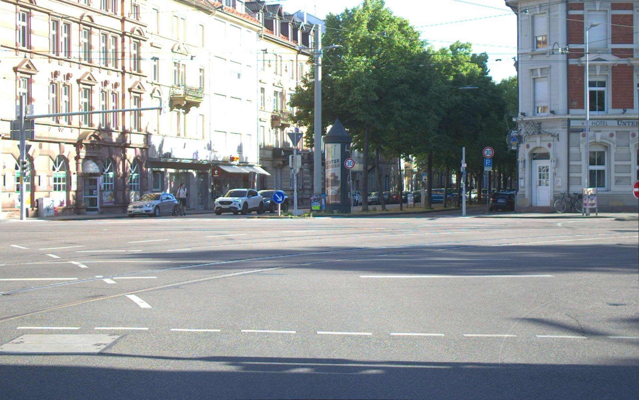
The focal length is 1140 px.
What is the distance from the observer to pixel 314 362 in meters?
9.17

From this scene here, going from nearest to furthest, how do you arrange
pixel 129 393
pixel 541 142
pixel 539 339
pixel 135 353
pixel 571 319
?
pixel 129 393
pixel 135 353
pixel 539 339
pixel 571 319
pixel 541 142

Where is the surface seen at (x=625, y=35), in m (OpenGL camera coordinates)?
(15.55, 8.02, -57.51)

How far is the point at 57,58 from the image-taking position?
63.9 meters

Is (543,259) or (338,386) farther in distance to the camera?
(543,259)

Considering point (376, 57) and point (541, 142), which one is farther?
point (376, 57)

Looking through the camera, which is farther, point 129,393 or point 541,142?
point 541,142

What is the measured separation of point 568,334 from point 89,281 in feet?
24.7

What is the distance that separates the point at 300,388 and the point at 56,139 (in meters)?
57.8

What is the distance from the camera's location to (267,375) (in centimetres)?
860

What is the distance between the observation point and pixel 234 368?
29.2 feet

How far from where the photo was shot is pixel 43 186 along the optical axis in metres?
63.0

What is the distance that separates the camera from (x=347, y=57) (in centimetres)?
6888

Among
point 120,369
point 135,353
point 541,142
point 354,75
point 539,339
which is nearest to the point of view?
point 120,369

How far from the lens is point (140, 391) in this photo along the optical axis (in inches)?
315

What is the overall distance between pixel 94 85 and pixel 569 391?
6252cm

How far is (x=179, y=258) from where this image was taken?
66.6 ft

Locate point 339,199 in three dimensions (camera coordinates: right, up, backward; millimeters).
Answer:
(1249, -199, -65270)

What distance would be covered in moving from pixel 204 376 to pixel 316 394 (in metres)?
1.03

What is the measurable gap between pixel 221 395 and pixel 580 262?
1309 cm

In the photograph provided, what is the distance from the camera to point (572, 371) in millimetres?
9087

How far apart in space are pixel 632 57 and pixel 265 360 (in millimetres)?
51441

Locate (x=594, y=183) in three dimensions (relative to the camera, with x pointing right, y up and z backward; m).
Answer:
(13.96, 0.65, -57.47)
